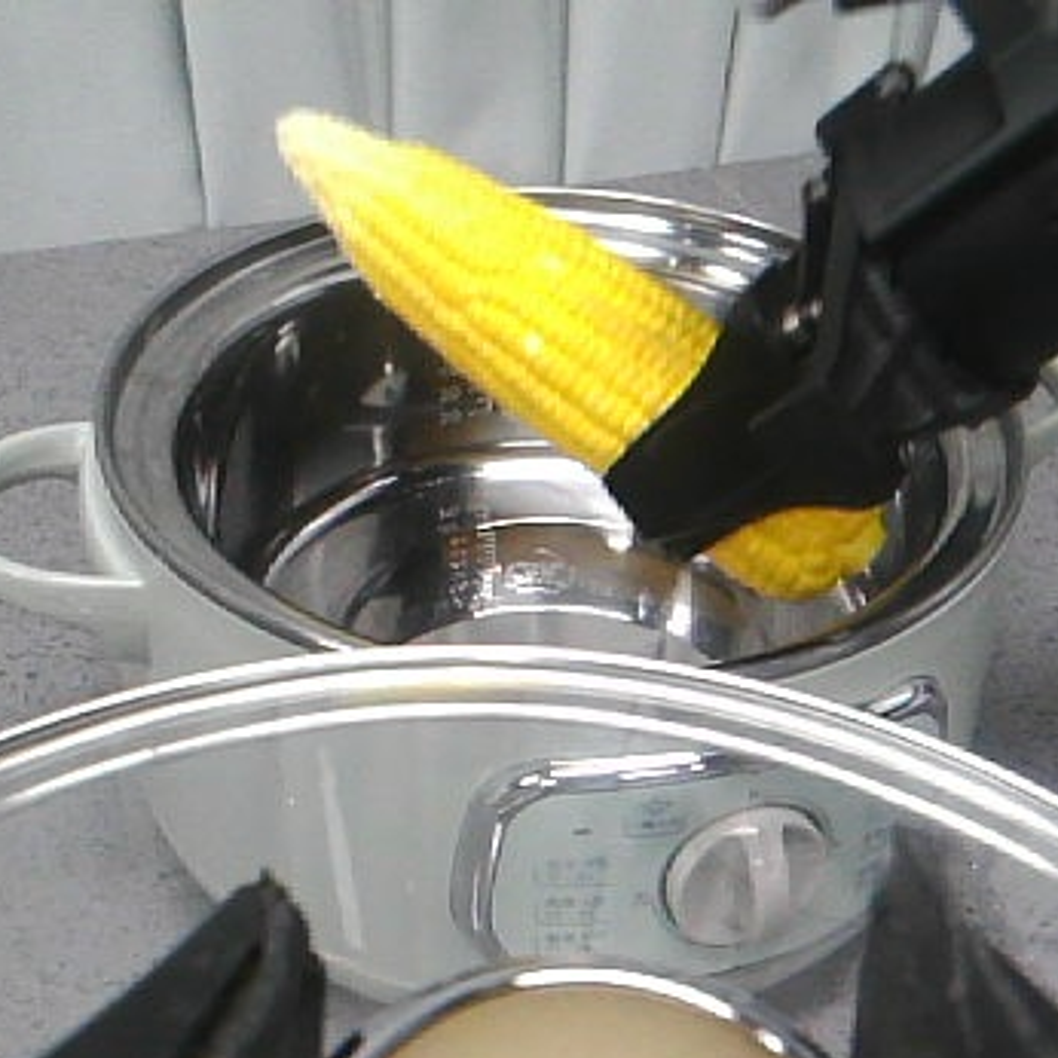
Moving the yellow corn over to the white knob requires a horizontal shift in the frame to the right.
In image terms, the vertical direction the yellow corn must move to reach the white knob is down.
